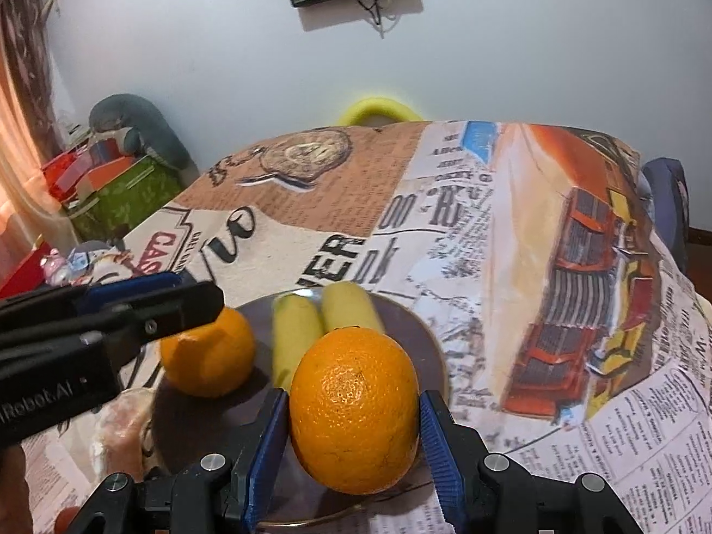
How wide do my fingers need to spread to hold the small orange fruit at (353, 401)? approximately 43 millimeters
Of the small orange fruit at (353, 401) and the plate, which lies nearer to the camera? the small orange fruit
